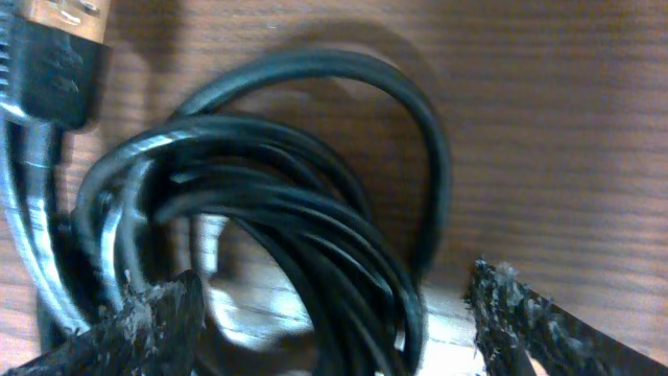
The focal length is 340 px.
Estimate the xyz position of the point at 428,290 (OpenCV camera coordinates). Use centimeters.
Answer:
(2.9, 3.1, 9.9)

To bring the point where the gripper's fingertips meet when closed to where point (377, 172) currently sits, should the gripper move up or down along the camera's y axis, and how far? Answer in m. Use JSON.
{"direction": "up", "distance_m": 0.039}

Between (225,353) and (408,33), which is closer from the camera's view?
(408,33)

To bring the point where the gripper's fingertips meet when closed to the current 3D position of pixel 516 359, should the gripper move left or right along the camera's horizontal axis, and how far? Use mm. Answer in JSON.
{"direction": "right", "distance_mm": 39}

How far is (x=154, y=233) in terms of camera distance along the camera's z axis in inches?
3.74

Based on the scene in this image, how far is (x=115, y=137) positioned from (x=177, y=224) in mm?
32

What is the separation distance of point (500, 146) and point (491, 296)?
1.52 inches

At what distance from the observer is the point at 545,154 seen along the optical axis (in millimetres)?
89

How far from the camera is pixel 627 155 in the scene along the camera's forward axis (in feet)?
0.28

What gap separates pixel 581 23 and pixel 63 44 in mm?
120

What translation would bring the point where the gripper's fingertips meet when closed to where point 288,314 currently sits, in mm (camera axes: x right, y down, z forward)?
(-13, 5, 11)

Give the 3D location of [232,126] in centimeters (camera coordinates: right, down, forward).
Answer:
(-2.4, -1.5, 8.4)

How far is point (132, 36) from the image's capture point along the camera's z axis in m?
0.10

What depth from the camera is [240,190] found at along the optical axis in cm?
8.5

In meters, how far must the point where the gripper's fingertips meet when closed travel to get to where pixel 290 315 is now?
0.02

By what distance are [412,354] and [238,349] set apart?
5.6cm

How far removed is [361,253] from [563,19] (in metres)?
0.08

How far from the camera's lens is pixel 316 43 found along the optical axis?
3.55 inches

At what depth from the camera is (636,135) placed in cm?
8.6

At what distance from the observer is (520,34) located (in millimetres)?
84

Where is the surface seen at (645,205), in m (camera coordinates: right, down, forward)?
(0.083, 0.005, 0.088)

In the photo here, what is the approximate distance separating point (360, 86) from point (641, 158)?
75mm

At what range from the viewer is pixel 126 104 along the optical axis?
0.10m

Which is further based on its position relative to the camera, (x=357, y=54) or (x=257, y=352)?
(x=257, y=352)

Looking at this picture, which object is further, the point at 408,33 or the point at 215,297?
the point at 215,297
